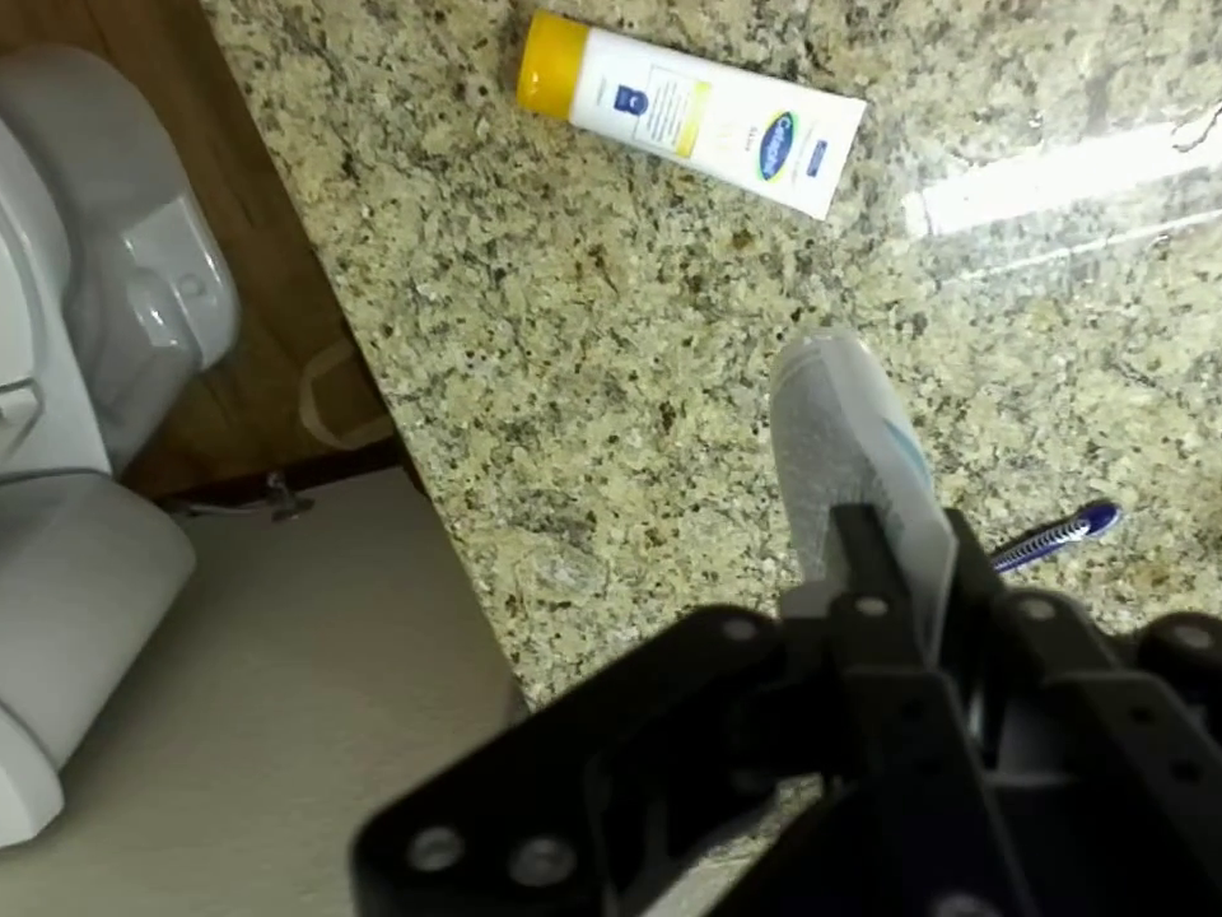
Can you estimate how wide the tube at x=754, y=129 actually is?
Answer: 4.7 cm
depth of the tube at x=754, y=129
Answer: 45.6 cm
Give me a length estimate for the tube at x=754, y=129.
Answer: 16.1 cm
